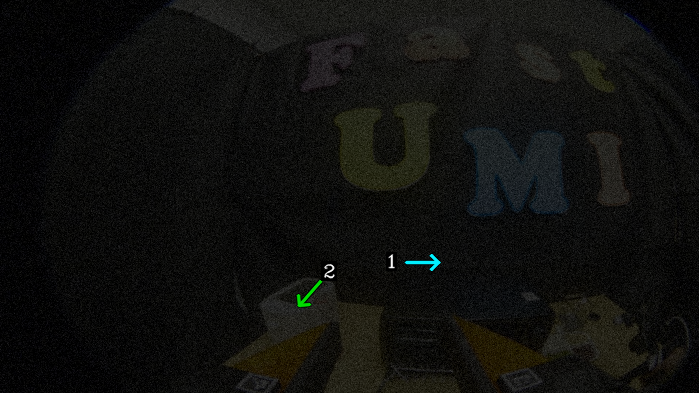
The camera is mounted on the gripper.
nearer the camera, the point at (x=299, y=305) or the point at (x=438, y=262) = point at (x=299, y=305)
